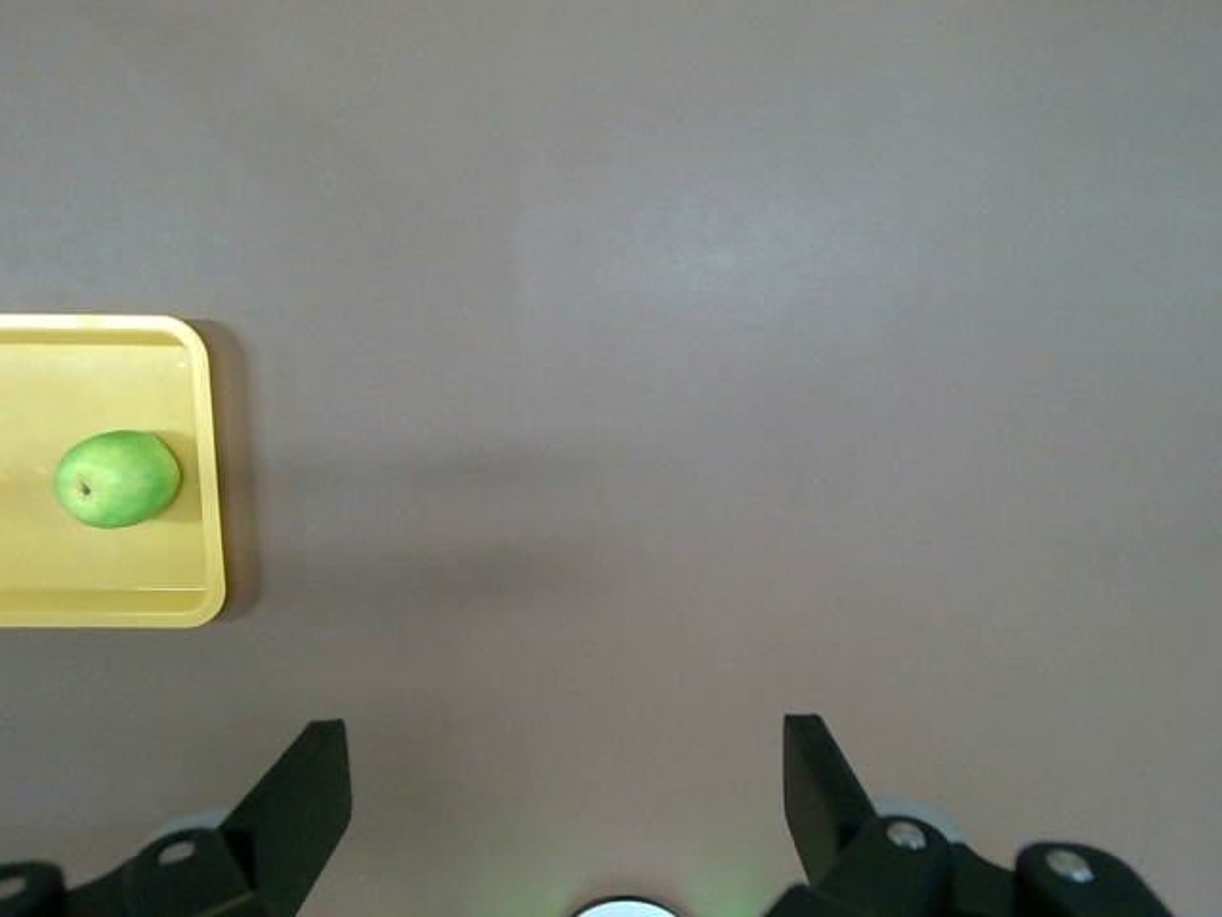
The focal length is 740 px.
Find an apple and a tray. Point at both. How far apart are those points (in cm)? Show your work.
Apple: at (117, 478), depth ≈ 57.0 cm
Tray: at (83, 377), depth ≈ 62.2 cm
Difference across the image ≈ 10.7 cm
Depth difference = 62.2 - 57.0 = 5.2 cm
Distance = √(difference across the image² + depth difference²) = √(10.7² + 5.2²) = 11.9 cm
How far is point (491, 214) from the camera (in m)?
0.606
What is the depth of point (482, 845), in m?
0.699
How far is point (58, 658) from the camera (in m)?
0.666
